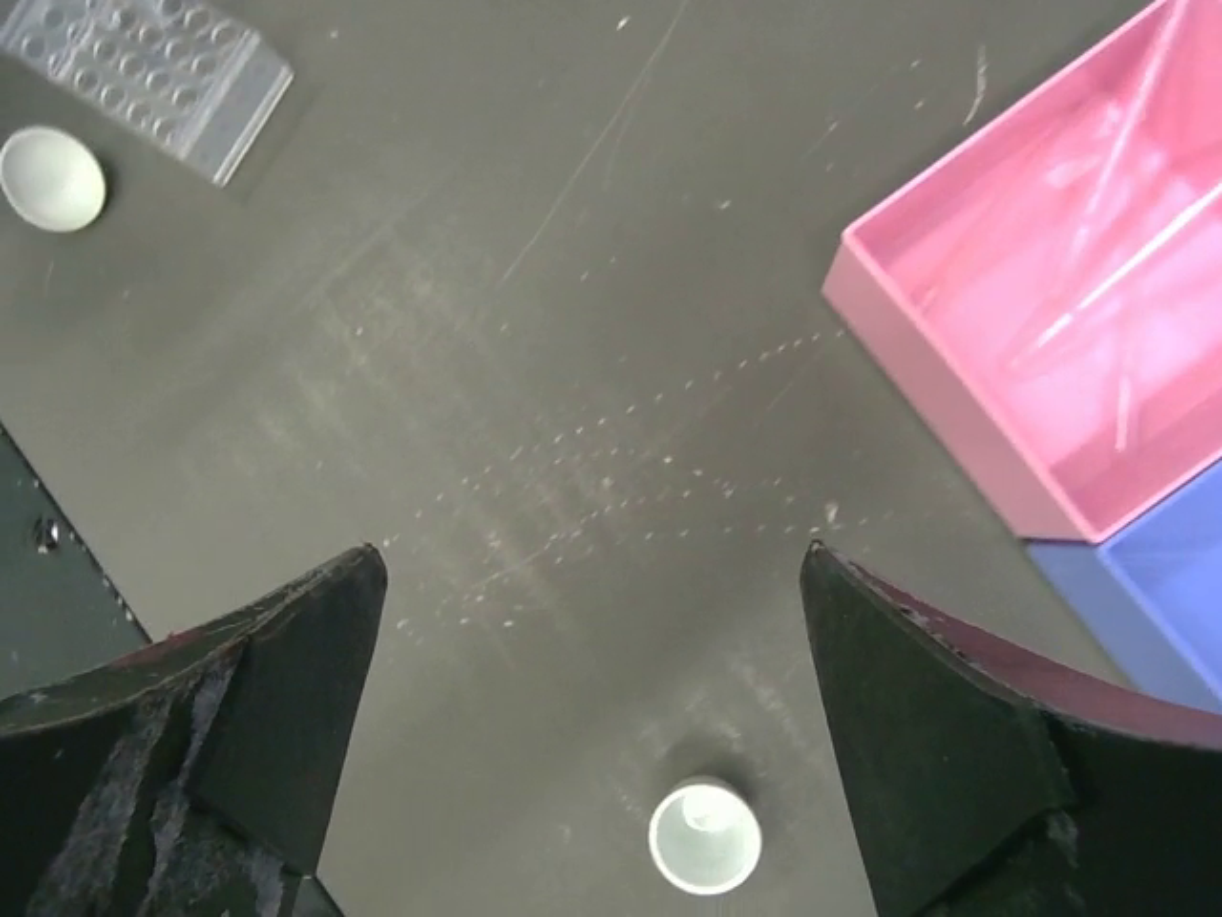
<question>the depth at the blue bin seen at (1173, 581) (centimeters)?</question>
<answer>About 32.8 centimeters</answer>
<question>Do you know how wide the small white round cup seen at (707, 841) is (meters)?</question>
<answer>About 0.047 meters</answer>
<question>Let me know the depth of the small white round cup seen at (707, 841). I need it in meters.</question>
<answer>About 0.316 meters</answer>
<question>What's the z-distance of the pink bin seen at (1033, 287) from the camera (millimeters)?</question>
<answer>About 345 millimeters</answer>
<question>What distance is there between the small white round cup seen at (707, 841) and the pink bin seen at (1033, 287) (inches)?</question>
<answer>About 11.4 inches</answer>
